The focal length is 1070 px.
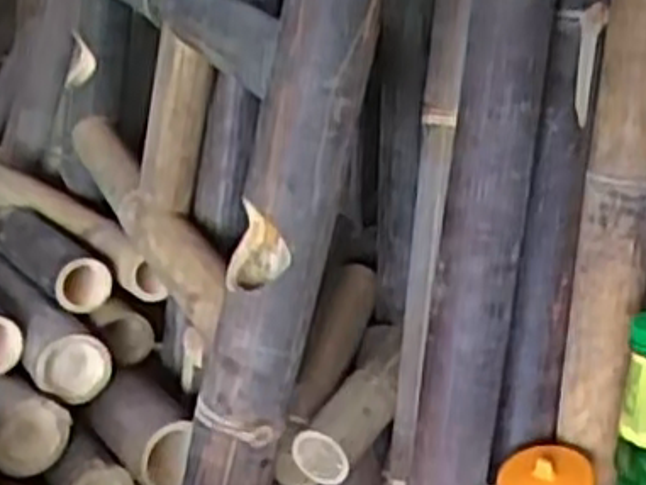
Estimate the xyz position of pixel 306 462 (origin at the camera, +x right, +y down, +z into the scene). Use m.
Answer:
(-0.014, 0.188, 0.915)

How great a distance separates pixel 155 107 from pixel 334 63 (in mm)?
358

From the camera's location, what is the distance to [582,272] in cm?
87.0

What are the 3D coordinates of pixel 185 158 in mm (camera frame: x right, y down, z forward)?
(-133, -82, 1058)

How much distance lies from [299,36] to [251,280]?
0.22 meters

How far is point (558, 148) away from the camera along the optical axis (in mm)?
859

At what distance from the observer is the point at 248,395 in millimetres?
831

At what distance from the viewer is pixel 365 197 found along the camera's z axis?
1232 mm

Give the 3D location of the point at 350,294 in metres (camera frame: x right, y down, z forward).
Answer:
(0.030, 0.056, 1.148)

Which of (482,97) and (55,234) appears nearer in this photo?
(482,97)

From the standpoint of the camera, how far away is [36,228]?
4.032 feet

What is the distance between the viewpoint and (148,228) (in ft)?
3.35

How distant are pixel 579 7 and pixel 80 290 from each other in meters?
0.58

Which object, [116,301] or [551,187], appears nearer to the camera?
[551,187]

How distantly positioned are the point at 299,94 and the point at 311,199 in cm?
7.9

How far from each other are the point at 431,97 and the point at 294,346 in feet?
0.82

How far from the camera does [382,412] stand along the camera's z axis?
94.3 cm

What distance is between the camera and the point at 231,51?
2.848 feet

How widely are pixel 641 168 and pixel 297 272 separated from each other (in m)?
0.29

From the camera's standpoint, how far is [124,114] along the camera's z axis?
1.35 m
